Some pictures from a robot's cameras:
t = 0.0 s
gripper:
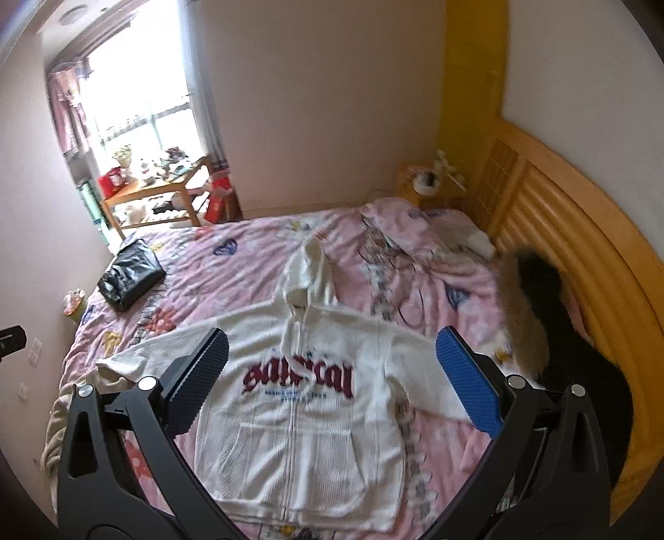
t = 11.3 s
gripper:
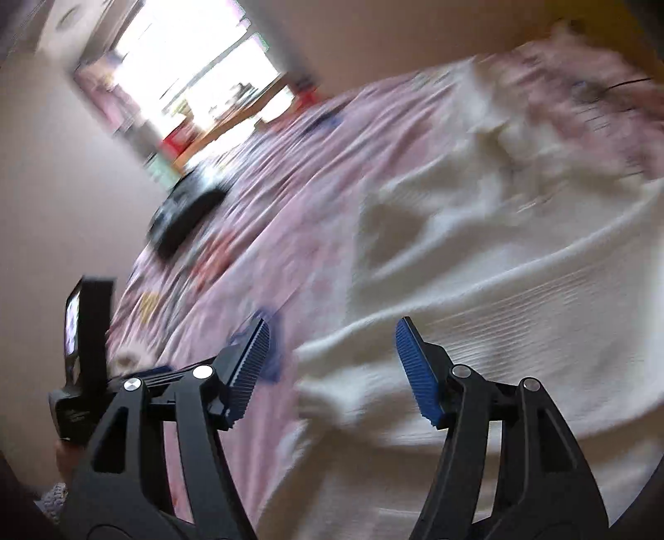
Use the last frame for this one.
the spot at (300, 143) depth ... 0.6 m
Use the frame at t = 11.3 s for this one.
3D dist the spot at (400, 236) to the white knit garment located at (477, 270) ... 0.1 m
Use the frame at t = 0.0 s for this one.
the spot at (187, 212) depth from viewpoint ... 1.8 m
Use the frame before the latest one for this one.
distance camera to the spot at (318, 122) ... 1.5 m
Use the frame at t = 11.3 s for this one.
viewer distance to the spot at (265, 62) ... 1.6 m
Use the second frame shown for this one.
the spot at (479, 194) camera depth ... 0.3 m
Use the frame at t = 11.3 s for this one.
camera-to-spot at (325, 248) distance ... 0.4 m
